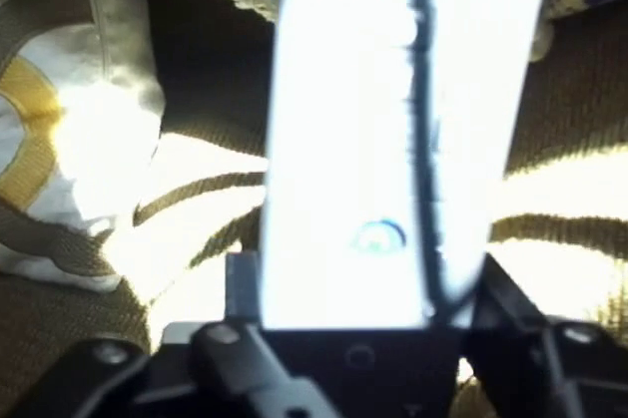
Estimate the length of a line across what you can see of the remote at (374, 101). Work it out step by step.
Actual size ≈ 4.6 cm
Edges: (271, 91), (516, 115)
Size in pixels = √((516 - 271)² + (115 - 91)²) = 246 px
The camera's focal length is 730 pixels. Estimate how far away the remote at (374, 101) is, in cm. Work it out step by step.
Distance = focal length · actual size / size in pixels = 730 · 4.6 / 246 = 13.7 cm
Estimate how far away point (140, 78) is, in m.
0.379
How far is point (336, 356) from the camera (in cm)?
15.6
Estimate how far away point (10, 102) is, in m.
0.345
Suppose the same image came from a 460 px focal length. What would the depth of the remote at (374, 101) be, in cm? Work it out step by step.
Distance = focal length · actual size / size in pixels = 460 · 4.6 / 246 = 8.6 cm
